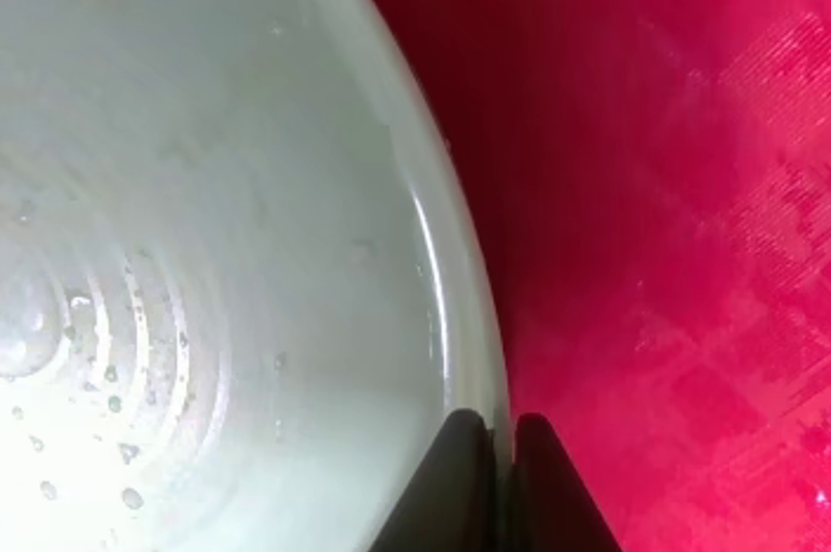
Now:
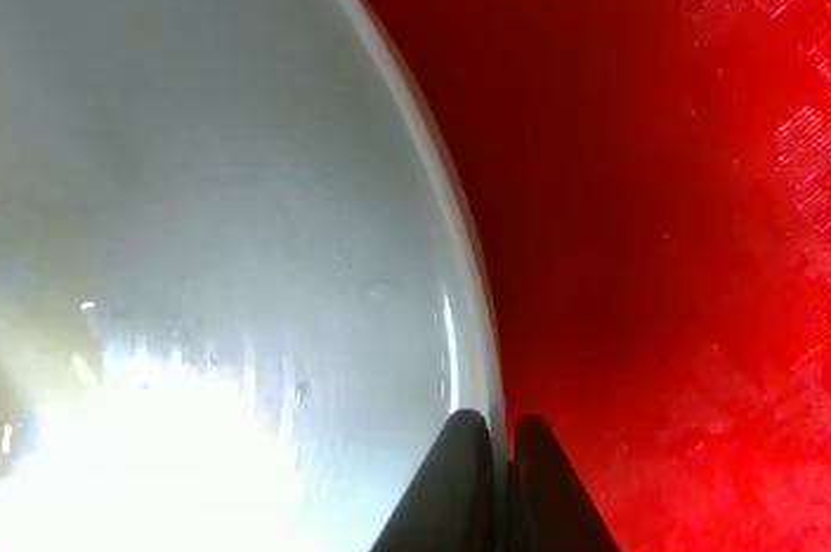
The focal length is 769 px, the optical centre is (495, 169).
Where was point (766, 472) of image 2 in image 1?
[606, 387]
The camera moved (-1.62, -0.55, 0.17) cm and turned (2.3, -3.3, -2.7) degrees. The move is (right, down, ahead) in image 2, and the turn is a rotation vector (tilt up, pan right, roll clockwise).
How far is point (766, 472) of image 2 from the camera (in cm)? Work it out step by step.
Same point in image 1: (606, 387)
Lens distortion: small
Without the rotation = (606, 387) rotated by (-2.3, 3.3, 2.7) degrees = (642, 429)
Parallax in x = 642 - 766 = -124 px
Pixels from centre = 642 - 495 = 147 px
Depth = (focal length * move right - pixels from centre * move ahead) / parallax = (769 * (-1.62) - 147 * 0.17) / (-124) = (-1245.78 - 24.99) / (-124) = -1270.77 / (-124) = 10.2 cm
